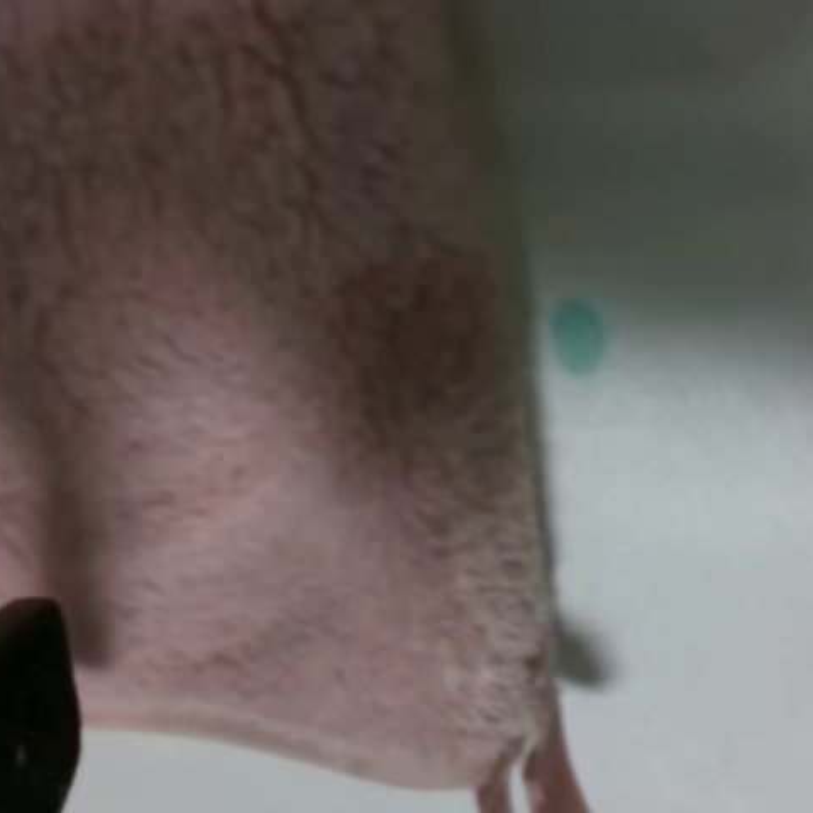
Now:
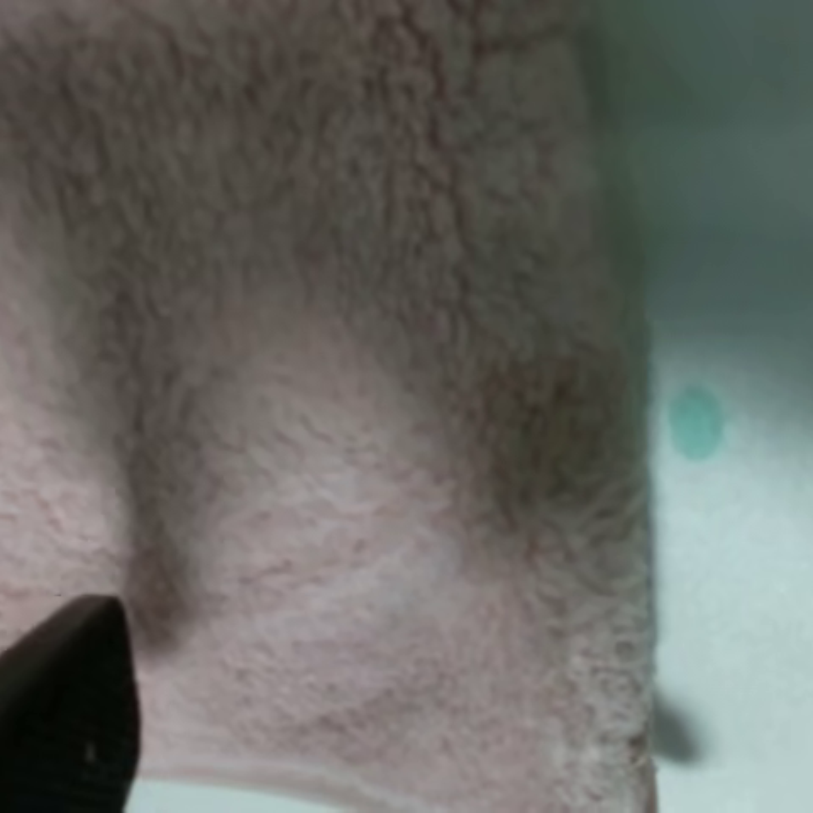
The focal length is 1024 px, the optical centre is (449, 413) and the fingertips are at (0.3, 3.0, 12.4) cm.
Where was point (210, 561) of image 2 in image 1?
[84, 496]
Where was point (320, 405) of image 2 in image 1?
[183, 324]
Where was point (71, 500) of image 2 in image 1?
out of view
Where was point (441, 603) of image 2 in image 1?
[322, 528]
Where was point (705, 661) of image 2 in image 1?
[605, 583]
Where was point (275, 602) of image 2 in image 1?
[158, 536]
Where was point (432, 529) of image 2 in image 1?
[306, 450]
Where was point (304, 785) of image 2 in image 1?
[204, 723]
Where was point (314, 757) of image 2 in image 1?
[210, 695]
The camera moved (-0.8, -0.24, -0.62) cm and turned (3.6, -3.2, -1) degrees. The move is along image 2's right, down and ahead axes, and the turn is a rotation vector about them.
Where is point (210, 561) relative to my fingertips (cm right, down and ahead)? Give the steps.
Same point in image 1: (84, 496)
Lens distortion: small
Without the rotation = (84, 496) rotated by (-3.6, 3.2, 1) degrees = (143, 553)
Parallax in x = 143 − 210 = -67 px
Pixels from centre = 143 − 449 = -306 px
Depth = (focal length × move right − pixels from centre × move ahead) / parallax = (1024 × (-0.8) − (-306) × (-0.62)) / (-67) = (-819.2 − 189.72) / (-67) = -1008.92 / (-67) = 15.1 cm
Right of the camera = (x − centre x) × depth / focal length = (210 − 449) × 15.1 / 1024 = -3.5 cm
Down from the camera = (y − centre y) × depth / focal length = (561 − 413) × 15.1 / 1024 = 2.2 cm
From the fingertips = (right, down, depth) − fingertips = (-3.5, 2.2, 15.1) − (0.3, 3.0, 12.4) = (-3.8, -0.8, 2.7) cm
Between the fingers? no
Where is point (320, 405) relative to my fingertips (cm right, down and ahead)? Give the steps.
Same point in image 1: (183, 324)
Lens distortion: small
Without the rotation = (183, 324) rotated by (-3.6, 3.2, 1) degrees = (245, 385)
Parallax in x = 245 − 320 = -75 px
Pixels from centre = 245 − 449 = -204 px
Depth = (focal length × move right − pixels from centre × move ahead) / parallax = (1024 × (-0.8) − (-204) × (-0.62)) / (-75) = (-819.2 − 126.48) / (-75) = -945.68 / (-75) = 12.6 cm
Right of the camera = (x − centre x) × depth / focal length = (320 − 449) × 12.6 / 1024 = -1.6 cm
Down from the camera = (y − centre y) × depth / focal length = (405 − 413) × 12.6 / 1024 = -0.1 cm
From the fingertips = (right, down, depth) − fingertips = (-1.6, -0.1, 12.6) − (0.3, 3.0, 12.4) = (-1.9, -3.1, 0.2) cm
Between the fingers? no
